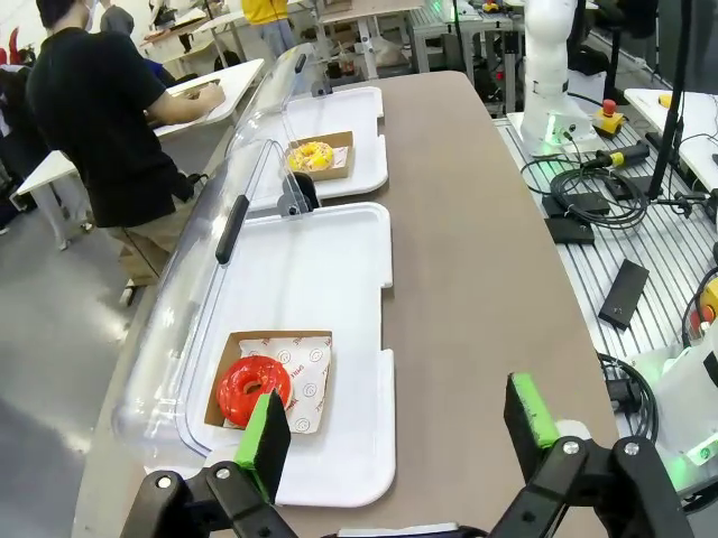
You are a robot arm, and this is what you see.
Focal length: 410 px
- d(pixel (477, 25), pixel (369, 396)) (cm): 226.2
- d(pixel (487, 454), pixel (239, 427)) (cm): 27.5
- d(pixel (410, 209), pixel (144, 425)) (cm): 51.1
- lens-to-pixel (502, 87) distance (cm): 240.7
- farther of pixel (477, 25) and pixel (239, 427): pixel (477, 25)
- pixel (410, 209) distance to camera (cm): 66.2
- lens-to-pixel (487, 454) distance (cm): 38.4
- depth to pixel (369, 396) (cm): 44.8
